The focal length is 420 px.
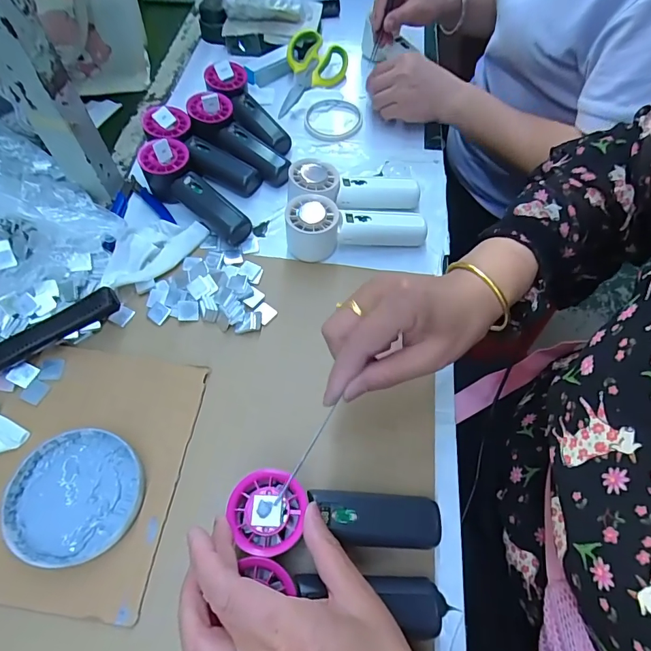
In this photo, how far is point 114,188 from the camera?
1.687 feet

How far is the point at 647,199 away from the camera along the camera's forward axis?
0.325 meters

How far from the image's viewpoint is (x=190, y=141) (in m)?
0.521

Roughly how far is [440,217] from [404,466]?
12.12 inches

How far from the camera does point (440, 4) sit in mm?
607

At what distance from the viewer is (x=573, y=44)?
1.508ft

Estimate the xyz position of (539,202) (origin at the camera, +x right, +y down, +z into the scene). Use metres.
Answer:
(0.172, -0.099, 0.335)

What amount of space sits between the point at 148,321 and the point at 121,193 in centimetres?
19.7

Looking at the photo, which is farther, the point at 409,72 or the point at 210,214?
the point at 409,72

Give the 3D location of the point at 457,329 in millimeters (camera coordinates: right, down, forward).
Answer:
(91, 3, 287)

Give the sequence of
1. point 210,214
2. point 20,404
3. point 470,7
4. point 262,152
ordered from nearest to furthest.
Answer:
point 20,404 < point 210,214 < point 262,152 < point 470,7

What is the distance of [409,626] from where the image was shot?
11.26 inches

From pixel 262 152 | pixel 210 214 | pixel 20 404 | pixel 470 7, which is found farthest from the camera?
pixel 470 7

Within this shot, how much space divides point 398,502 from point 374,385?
4.19 inches

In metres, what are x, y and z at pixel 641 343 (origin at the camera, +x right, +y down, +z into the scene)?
(0.170, 0.010, 0.224)

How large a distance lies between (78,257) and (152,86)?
36.2cm

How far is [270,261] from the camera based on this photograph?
1.550ft

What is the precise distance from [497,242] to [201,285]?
285 mm

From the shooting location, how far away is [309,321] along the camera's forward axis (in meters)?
0.439

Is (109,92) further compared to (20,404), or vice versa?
(109,92)

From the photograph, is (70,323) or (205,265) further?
(205,265)

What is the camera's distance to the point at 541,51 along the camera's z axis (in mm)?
485

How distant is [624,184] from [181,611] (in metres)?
0.426
